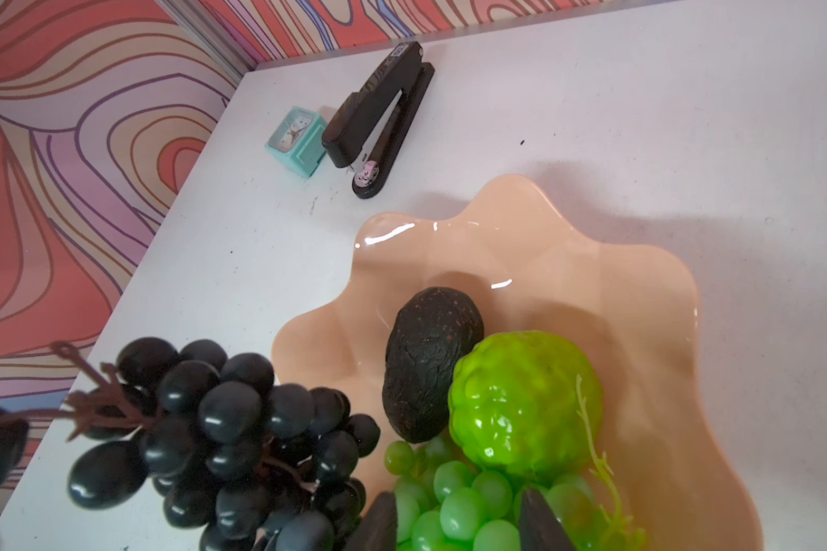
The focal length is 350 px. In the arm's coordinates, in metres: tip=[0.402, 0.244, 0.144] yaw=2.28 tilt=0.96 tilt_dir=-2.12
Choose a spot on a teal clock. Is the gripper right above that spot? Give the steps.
Teal clock: pixel (294, 137)
Where the gripper would land: (515, 498)
Offset right in the picture ≈ -0.232 m
Offset up in the picture ≈ 0.331 m
Picture right, in the arm's axes = (cos(yaw), sin(yaw)) = (cos(2.28), sin(2.28)) = (-0.651, 0.759)
Picture up, in the arm's axes = (-sin(yaw), cos(yaw)) = (-0.759, -0.651)
Move = offset right * picture right + offset up * picture up = -0.232 * (-0.651, 0.759) + 0.331 * (-0.759, -0.651) = (-0.100, -0.392) m
Goal = tip + move = (0.402, 0.244) + (-0.100, -0.392) = (0.302, -0.148) m
Length of the move = sqrt((-0.100)^2 + (-0.392)^2) = 0.405 m
Lined up (within 0.02 m)? 0.405 >= 0.02, so no
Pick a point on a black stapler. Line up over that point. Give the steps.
Black stapler: pixel (381, 117)
Where the gripper would land: (515, 498)
Offset right in the picture ≈ -0.124 m
Offset up in the picture ≈ 0.319 m
Picture right, in the arm's axes = (cos(yaw), sin(yaw)) = (cos(2.28), sin(2.28)) = (-0.651, 0.759)
Picture up, in the arm's axes = (-sin(yaw), cos(yaw)) = (-0.759, -0.651)
Move = offset right * picture right + offset up * picture up = -0.124 * (-0.651, 0.759) + 0.319 * (-0.759, -0.651) = (-0.161, -0.302) m
Goal = tip + move = (0.402, 0.244) + (-0.161, -0.302) = (0.241, -0.058) m
Length of the move = sqrt((-0.161)^2 + (-0.302)^2) = 0.342 m
Lined up before moving (within 0.02 m)? 0.342 >= 0.02, so no
